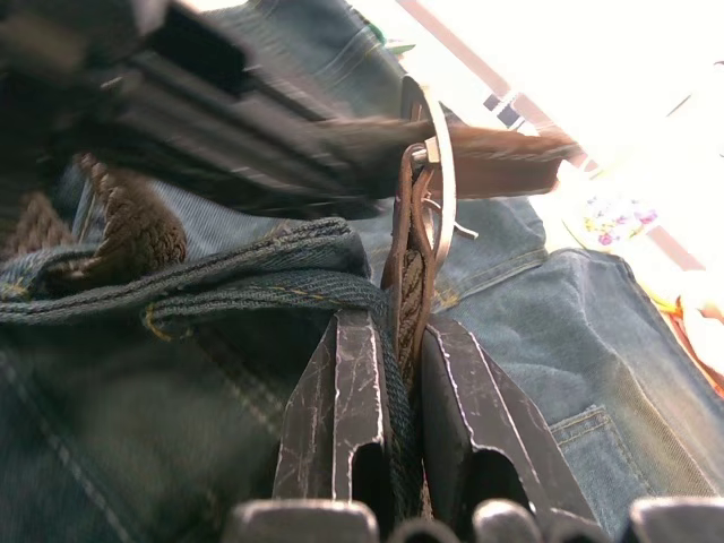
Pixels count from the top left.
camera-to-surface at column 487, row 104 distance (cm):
56.2
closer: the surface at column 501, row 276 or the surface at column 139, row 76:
surface at column 139, row 76
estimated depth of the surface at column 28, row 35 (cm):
7.9
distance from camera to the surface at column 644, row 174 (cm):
40.3
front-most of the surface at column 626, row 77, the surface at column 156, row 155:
surface at column 156, row 155
